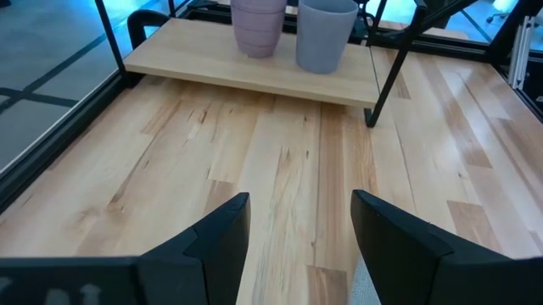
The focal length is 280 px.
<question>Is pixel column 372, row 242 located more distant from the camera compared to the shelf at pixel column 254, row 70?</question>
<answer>nope</answer>
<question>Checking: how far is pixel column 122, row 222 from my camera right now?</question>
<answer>Estimated at 28.7 cm.</answer>
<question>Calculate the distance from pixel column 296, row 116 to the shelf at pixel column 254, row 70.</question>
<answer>Straight line: 9.8 cm.</answer>
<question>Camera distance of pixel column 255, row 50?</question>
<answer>Roughly 44.5 cm.</answer>
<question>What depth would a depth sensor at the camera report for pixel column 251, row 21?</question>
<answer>40.1 cm, roughly.</answer>
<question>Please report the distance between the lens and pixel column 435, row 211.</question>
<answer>I'd say 33.4 cm.</answer>
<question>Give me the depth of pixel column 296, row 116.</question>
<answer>Its depth is about 43.9 cm.</answer>
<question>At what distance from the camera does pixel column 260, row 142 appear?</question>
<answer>About 39.1 cm from the camera.</answer>
